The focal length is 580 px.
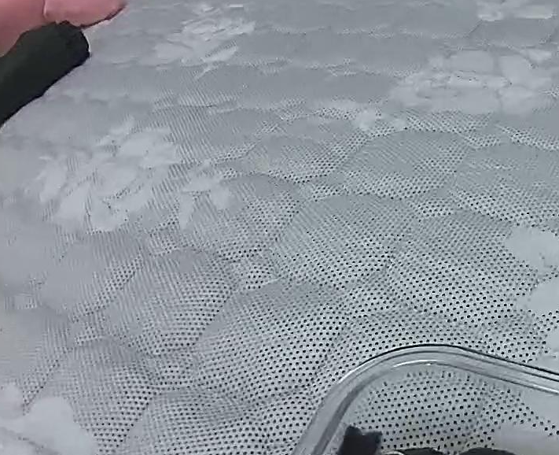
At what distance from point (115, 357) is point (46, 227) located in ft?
0.556

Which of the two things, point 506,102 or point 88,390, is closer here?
point 88,390

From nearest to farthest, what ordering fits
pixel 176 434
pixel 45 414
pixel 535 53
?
pixel 176 434, pixel 45 414, pixel 535 53

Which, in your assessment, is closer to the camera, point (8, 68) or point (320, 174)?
point (320, 174)

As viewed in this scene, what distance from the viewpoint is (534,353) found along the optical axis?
0.229 metres

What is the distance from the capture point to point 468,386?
0.747 ft

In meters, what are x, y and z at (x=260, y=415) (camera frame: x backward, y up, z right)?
(-0.251, -0.082, -0.010)

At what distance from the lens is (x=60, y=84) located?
67.8 centimetres

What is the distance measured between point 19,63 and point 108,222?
38.3 centimetres

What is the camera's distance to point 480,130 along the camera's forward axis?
14.25 inches

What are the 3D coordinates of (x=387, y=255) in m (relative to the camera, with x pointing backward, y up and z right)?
(-0.300, -0.014, 0.056)

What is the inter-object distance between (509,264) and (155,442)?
0.190m

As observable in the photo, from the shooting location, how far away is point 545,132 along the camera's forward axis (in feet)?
1.133

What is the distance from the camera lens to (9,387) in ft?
1.025

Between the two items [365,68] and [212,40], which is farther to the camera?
[212,40]

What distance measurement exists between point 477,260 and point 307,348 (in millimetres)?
95

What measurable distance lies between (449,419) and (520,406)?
30mm

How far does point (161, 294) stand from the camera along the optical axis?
32.9 centimetres

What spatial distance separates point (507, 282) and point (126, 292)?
21.3cm

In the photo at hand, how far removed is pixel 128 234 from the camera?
15.09 inches

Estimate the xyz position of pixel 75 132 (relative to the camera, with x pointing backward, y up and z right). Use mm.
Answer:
(-544, 97, -200)

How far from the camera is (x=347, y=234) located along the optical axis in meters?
0.320

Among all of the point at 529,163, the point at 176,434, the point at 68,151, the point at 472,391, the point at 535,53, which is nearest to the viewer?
the point at 472,391
